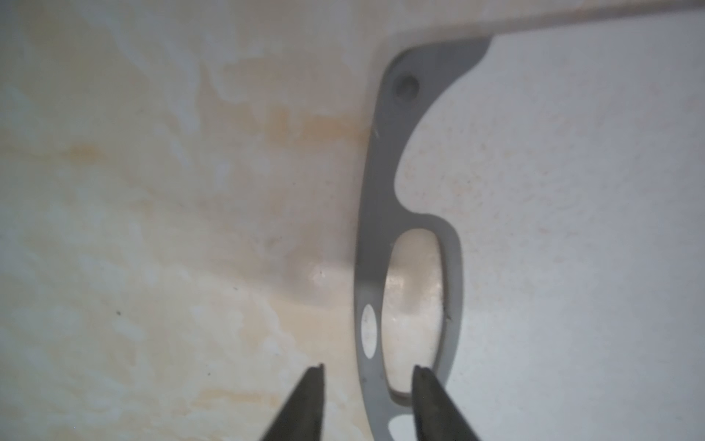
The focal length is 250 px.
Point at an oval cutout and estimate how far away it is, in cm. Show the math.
Pixel: (412, 304)
Opposite edges: (382, 309), (442, 312)
Size in pixels = sqrt((442 - 382)^2 + (312 - 309)^2) = 60 px
Real size ≈ 2.5 cm
Depth = focal length * real size / size in pixels = 250 * 2.5 / 60 = 10.4 cm
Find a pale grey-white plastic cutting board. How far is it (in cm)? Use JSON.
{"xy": [554, 153], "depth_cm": 7.7}
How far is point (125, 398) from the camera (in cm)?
14.7
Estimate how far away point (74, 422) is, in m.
0.162
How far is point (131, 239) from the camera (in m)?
0.103
